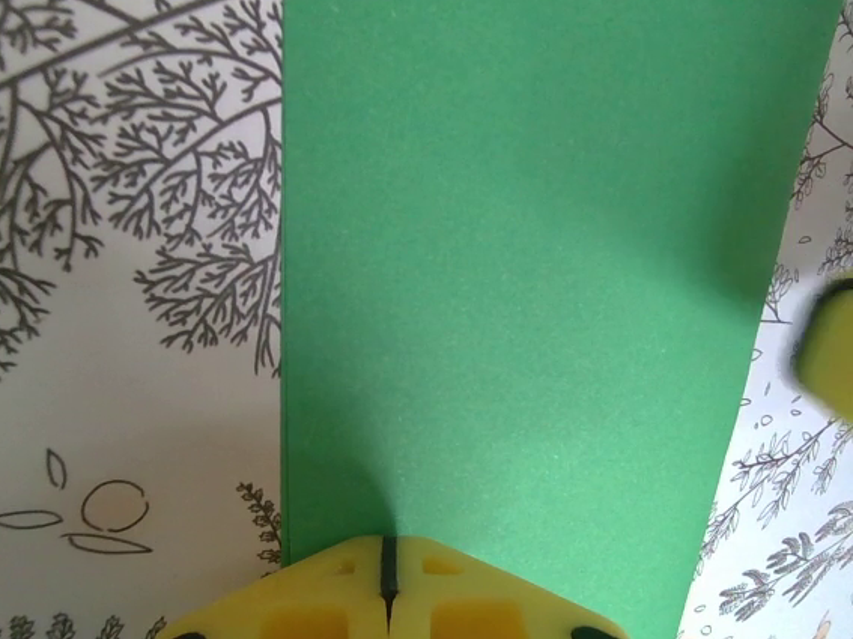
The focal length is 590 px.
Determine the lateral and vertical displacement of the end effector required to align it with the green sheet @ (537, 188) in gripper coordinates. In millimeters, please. The sideways and vertical offset from the gripper's axis to the green sheet @ (537, 188) is 22 millimeters to the right and 56 millimeters up.
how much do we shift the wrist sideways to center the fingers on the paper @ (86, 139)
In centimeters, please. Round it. Lining my fingers up with the paper @ (86, 139) takes a sideways move of 3 centimeters to the left.
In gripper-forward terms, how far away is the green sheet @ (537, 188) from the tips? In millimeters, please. Depth-wise, along the approach, the green sheet @ (537, 188) lies in front of the fingers by 19 millimeters.
